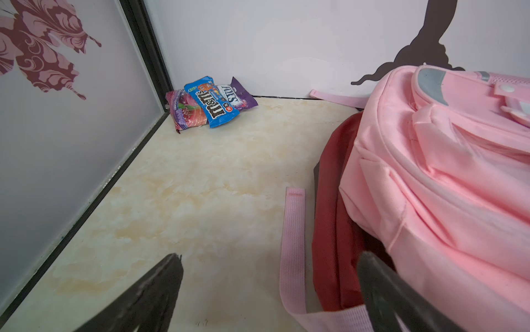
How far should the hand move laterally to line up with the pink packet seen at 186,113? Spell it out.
left by fifteen centimetres
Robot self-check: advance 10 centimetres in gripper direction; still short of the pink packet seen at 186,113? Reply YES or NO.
YES
